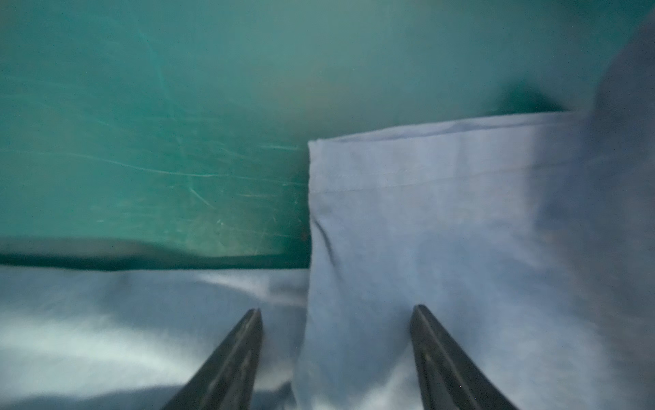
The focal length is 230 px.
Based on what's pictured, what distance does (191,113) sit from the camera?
105mm

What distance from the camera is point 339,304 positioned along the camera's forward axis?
0.330 ft

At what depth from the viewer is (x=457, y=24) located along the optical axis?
0.117 metres

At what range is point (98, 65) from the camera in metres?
0.100

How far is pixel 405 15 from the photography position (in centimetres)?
11.4

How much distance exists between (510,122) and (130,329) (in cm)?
20.0

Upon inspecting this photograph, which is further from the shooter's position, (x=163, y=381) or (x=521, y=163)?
(x=521, y=163)

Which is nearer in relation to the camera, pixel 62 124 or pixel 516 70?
pixel 62 124

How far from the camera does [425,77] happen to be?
0.116 meters

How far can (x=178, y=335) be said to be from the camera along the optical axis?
0.096 metres

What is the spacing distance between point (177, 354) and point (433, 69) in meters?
0.169

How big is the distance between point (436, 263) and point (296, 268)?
67mm

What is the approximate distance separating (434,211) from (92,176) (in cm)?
15.8

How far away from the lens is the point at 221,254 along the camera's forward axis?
0.358 ft

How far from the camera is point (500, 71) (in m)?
0.121

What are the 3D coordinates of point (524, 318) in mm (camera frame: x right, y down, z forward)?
(87, 52, 102)

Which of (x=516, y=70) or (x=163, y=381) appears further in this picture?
(x=516, y=70)

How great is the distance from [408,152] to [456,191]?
0.099 feet

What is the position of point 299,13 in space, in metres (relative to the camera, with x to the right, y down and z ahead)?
(-0.014, -0.080, 0.109)

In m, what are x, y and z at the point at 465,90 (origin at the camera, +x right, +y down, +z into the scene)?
(0.071, -0.050, 0.119)

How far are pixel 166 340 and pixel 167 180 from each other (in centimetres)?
6.4
